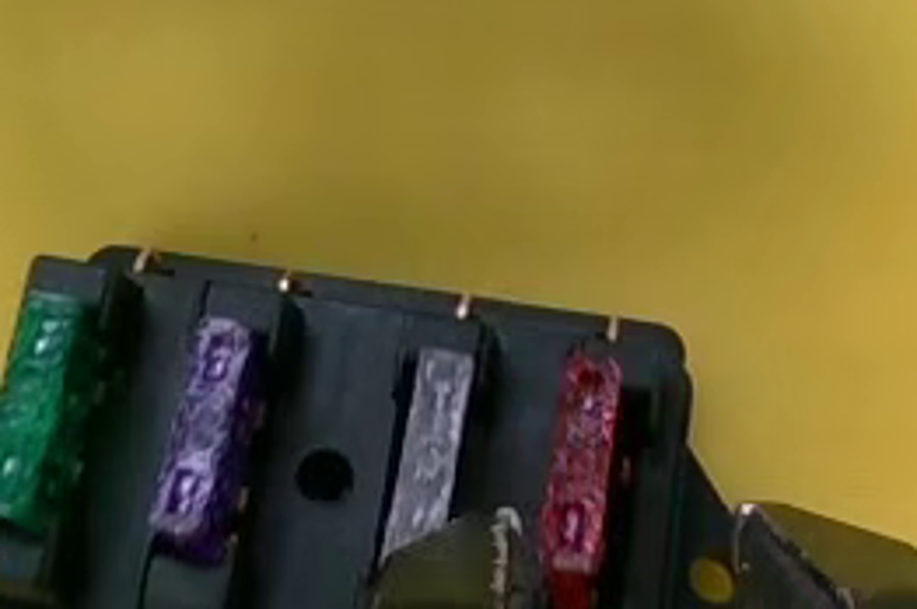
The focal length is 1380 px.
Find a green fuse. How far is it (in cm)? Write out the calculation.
Location: (33, 449)
Edge pixels: (12, 526), (76, 300)
Size in pixels = sqrt((76 - 12)**2 + (526 - 300)**2) = 235 px
Real size ~ 2.1 cm
Depth = focal length * real size / size in pixels = 1380 * 2.1 / 235 = 12.3 cm
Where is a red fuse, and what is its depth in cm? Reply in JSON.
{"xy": [575, 498], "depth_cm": 12.2}
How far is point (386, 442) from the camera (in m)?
0.128
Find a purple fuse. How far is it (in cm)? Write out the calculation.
Location: (218, 411)
Edge pixels: (184, 556), (239, 325)
Size in pixels = sqrt((239 - 184)**2 + (556 - 325)**2) = 237 px
Real size ~ 2.2 cm
Depth = focal length * real size / size in pixels = 1380 * 2.2 / 237 = 12.8 cm
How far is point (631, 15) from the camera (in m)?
0.155
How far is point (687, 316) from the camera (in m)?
0.146
